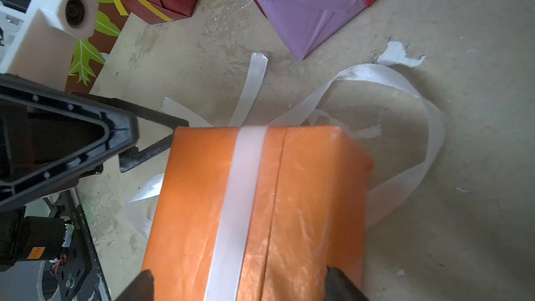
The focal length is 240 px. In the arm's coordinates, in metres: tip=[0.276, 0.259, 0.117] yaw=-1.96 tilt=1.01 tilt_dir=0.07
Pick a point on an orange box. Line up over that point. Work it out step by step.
Orange box: pixel (307, 227)
Going straight down, the gripper lands at: (271, 278)
Gap right in the image ≈ 0.020 m
Gap up in the image ≈ 0.021 m
Image right, in the arm's axes = (cos(yaw), sin(yaw)) = (cos(-1.96), sin(-1.96)) = (-0.379, -0.925)
Image up, in the arm's axes = (-sin(yaw), cos(yaw)) = (0.925, -0.379)
Move = gap right * image right + gap up * image up = 0.020 * (-0.379, -0.925) + 0.021 * (0.925, -0.379) = (0.012, -0.026) m
Target = tip + move = (0.276, 0.259) + (0.012, -0.026) = (0.288, 0.233) m
Length of the move = sqrt(0.012^2 + (-0.026)^2) = 0.029 m
Lined up already (within 0.02 m)? 0.029 >= 0.02, so no
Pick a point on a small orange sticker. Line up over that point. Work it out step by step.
Small orange sticker: pixel (39, 250)
Going straight down, the gripper lands at: (271, 278)
Gap right in the image ≈ -0.414 m
Gap up in the image ≈ 0.012 m
Image right, in the arm's axes = (cos(yaw), sin(yaw)) = (cos(-1.96), sin(-1.96)) = (-0.379, -0.925)
Image up, in the arm's axes = (-sin(yaw), cos(yaw)) = (0.925, -0.379)
Move = gap right * image right + gap up * image up = -0.414 * (-0.379, -0.925) + 0.012 * (0.925, -0.379) = (0.168, 0.378) m
Target = tip + move = (0.276, 0.259) + (0.168, 0.378) = (0.444, 0.637) m
Length of the move = sqrt(0.168^2 + 0.378^2) = 0.414 m
Lined up already (within 0.02 m)? 0.414 >= 0.02, so no
